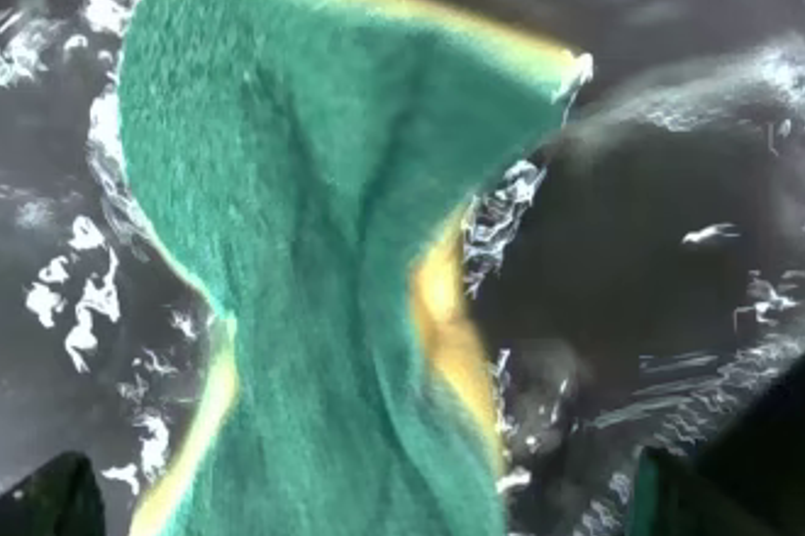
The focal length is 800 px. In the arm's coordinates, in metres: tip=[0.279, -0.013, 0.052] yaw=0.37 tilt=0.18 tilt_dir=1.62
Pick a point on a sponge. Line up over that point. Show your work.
Sponge: at (318, 261)
Spot straight below the gripper: (351, 369)
Error right in the picture ≈ -0.005 m
Error up in the picture ≈ 0.019 m
Picture right, in the arm's axes = (cos(yaw), sin(yaw)) = (cos(0.37), sin(0.37)) = (0.932, 0.362)
Picture up, in the arm's axes = (-sin(yaw), cos(yaw)) = (-0.362, 0.932)
Move = error right · picture right + error up · picture up = -0.005 · (0.932, 0.362) + 0.019 · (-0.362, 0.932) = (-0.012, 0.016) m
New position = tip + move = (0.279, -0.013) + (-0.012, 0.016) = (0.267, 0.003) m
Length of the move = √((-0.012)² + 0.016²) = 0.02000 m
Lined up already (within 0.02 m)? 0.02000 ≥ 0.02, so no
